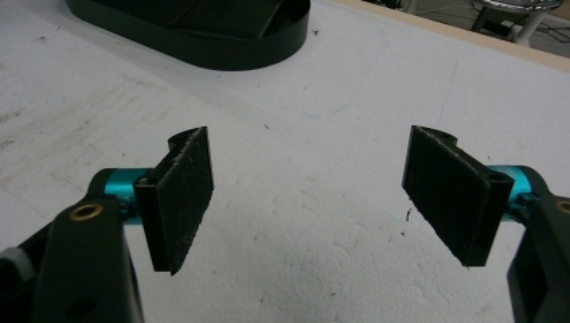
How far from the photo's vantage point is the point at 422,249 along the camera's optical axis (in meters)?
0.165

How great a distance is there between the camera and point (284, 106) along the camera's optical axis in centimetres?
23.5

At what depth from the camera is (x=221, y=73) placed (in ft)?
0.853

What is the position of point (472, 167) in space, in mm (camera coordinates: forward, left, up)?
(79, -51, -2)

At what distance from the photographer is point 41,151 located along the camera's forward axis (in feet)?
0.649

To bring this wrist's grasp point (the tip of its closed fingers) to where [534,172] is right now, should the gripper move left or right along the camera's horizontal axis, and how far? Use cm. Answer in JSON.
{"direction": "right", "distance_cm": 6.4}

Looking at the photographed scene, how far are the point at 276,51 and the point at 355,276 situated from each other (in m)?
0.198

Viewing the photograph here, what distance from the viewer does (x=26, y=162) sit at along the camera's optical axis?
0.192 m

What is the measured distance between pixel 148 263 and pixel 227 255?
41 mm

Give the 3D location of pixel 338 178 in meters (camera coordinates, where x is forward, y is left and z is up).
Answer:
(0.193, -0.035, -0.011)

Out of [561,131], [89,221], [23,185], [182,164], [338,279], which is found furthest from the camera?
[561,131]

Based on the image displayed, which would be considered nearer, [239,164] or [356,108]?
[239,164]

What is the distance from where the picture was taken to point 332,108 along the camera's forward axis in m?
0.236

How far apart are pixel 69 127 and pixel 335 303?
218mm

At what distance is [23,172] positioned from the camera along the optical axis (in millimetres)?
187

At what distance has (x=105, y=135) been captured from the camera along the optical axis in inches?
8.24

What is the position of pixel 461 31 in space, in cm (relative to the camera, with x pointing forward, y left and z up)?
(32.6, -19.9, 14.6)

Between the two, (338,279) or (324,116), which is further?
(324,116)

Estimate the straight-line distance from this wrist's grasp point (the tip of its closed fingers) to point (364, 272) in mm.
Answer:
76

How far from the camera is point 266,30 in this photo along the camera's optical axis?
10.94 inches

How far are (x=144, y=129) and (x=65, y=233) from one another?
0.167 m

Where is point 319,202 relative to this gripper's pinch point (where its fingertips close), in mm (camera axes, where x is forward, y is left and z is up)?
(69, -13, -19)

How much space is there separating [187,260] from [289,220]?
0.060 metres

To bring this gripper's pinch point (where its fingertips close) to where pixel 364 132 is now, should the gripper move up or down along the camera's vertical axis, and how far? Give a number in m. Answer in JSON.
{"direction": "up", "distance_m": 0.028}

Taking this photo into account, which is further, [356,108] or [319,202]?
[356,108]

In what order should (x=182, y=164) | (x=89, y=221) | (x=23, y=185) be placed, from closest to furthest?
(x=89, y=221) → (x=182, y=164) → (x=23, y=185)

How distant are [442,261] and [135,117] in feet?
0.748
